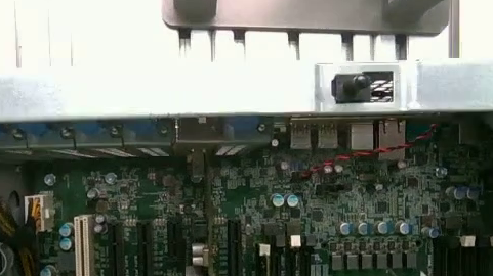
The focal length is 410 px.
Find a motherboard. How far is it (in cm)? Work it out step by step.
Pixel: (312, 235)
Endpoints: (39, 244), (433, 252)
Span in the image = sqrt((433 - 39)^2 + (252 - 244)^2) = 394 px
Real span: about 27.5 cm
Depth = focal length * real span / span in the image = 410 * 27.5 / 394 = 28.6 cm
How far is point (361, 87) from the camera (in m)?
0.128
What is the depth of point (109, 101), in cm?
12.7
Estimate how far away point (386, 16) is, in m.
0.290
